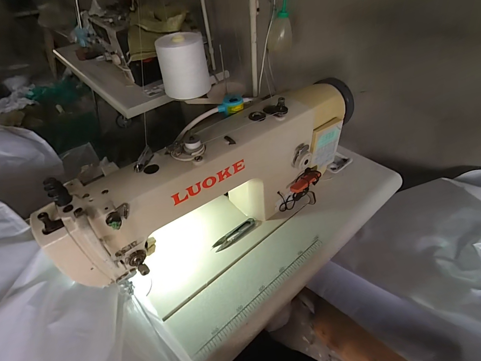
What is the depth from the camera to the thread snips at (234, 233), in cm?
51.6
